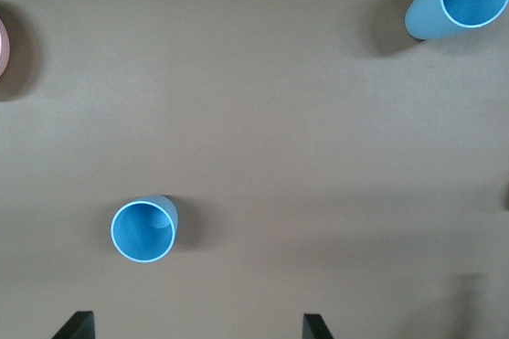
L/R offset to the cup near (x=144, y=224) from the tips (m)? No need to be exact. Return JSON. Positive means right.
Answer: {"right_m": -0.10}
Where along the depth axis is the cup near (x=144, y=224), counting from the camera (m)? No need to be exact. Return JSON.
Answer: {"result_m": 0.52}
